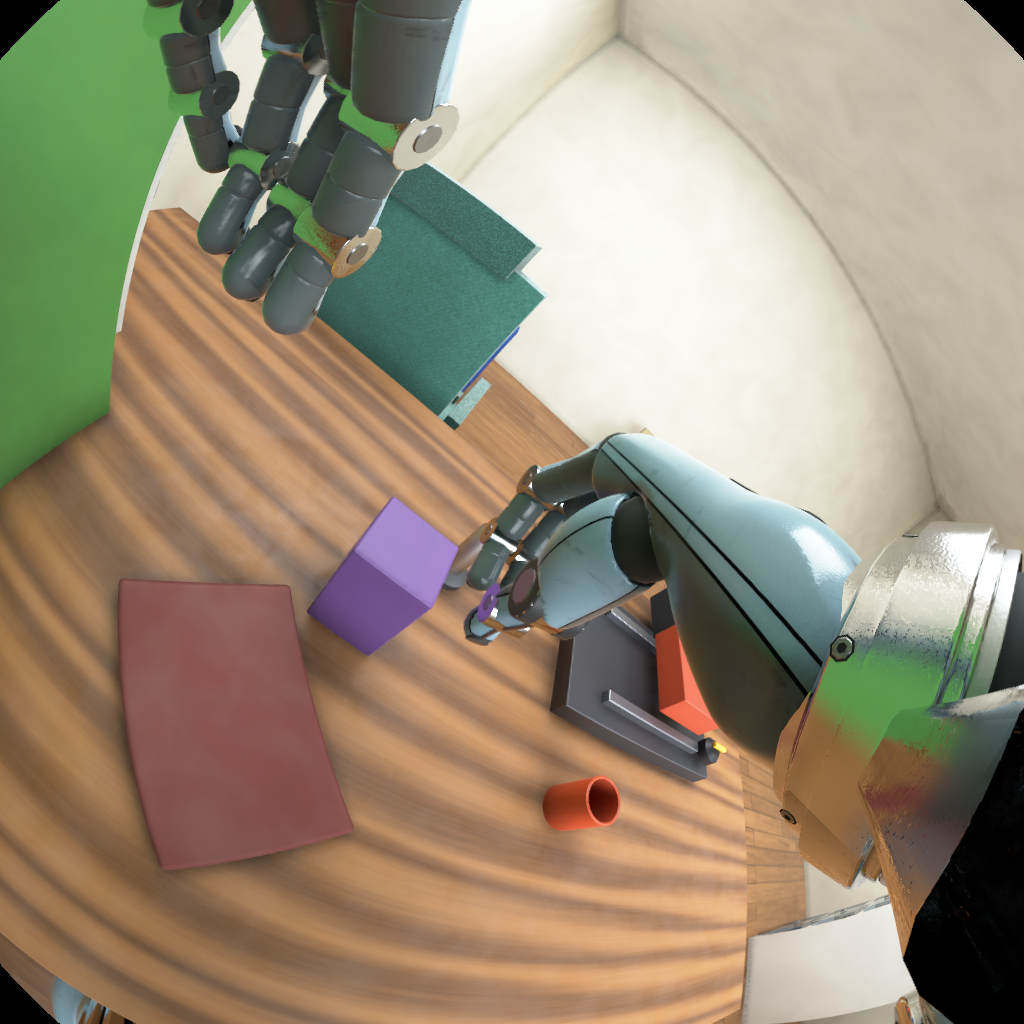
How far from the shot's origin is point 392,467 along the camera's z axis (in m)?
0.442

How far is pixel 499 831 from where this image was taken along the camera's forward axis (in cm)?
26.6

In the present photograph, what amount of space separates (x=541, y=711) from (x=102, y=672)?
37.7 cm

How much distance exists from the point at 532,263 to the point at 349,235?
9.855 ft

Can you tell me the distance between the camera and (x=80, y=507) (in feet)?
0.583

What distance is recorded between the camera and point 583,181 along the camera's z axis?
2133 millimetres

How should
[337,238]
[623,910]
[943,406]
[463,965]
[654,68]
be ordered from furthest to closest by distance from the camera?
[943,406]
[654,68]
[623,910]
[463,965]
[337,238]

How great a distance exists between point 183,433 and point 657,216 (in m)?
3.003

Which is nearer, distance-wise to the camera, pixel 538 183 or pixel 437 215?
pixel 437 215

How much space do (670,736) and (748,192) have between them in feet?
10.564

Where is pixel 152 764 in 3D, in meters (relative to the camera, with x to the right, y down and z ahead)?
(-0.198, 0.139, 0.134)

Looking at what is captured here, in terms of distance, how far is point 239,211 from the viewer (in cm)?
7.1

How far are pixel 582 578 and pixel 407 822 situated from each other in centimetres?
25.2

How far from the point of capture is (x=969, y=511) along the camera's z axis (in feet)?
6.611

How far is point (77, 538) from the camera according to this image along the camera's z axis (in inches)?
6.63

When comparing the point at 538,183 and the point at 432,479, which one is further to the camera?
the point at 538,183

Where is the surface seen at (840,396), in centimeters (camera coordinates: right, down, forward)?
(269.0, -94.6, 252.8)

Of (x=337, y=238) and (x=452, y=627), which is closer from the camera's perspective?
(x=337, y=238)

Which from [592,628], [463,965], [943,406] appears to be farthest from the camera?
[943,406]

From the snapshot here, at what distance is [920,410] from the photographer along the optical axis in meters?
2.190

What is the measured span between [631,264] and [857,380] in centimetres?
209.5

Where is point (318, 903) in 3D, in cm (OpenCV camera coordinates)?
(-12.0, 24.3, 15.2)

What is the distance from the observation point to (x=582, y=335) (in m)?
2.784
